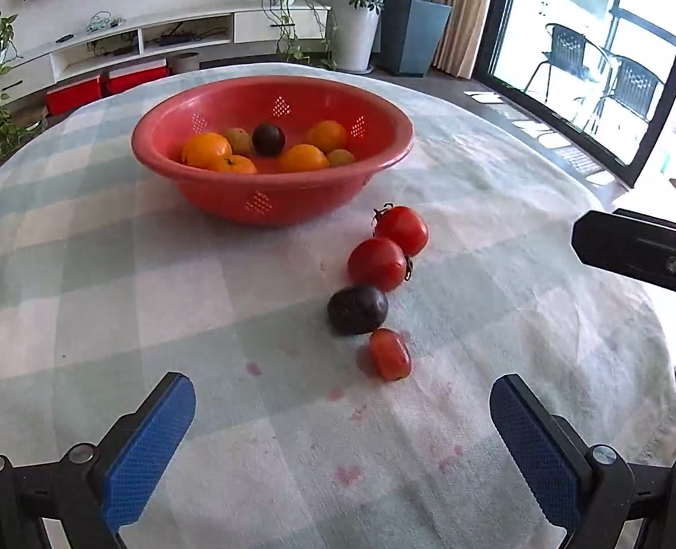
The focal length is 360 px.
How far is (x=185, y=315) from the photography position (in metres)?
0.19

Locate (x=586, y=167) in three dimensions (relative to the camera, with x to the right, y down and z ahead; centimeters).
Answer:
(146.0, -62.7, 167.7)

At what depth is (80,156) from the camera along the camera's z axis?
0.30 meters

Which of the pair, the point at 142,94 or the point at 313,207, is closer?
the point at 313,207

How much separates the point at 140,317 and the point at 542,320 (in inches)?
9.78

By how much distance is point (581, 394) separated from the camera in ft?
0.55

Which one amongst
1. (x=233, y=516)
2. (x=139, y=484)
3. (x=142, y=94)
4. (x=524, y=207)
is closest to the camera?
(x=139, y=484)

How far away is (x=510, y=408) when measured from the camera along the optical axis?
0.09m

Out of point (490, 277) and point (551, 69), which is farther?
point (551, 69)

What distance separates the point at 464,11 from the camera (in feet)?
6.64

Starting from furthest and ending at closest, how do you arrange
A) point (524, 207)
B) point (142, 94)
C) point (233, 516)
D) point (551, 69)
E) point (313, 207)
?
1. point (551, 69)
2. point (142, 94)
3. point (524, 207)
4. point (313, 207)
5. point (233, 516)

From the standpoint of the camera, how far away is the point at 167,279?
0.21 metres

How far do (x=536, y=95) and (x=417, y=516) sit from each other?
10.104ft

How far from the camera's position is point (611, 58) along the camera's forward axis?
63.16 inches

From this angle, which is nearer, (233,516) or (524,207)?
(233,516)

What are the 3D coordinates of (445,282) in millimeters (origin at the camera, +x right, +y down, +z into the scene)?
(70, 5, 229)

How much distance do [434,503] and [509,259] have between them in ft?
0.59

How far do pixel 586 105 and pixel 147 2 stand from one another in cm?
298.3

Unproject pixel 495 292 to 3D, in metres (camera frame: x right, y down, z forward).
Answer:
(0.105, 0.012, 0.225)

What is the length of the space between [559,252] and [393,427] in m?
0.20

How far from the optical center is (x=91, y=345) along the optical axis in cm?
16.7

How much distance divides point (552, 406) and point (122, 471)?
201mm

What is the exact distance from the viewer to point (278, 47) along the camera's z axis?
170.6 cm
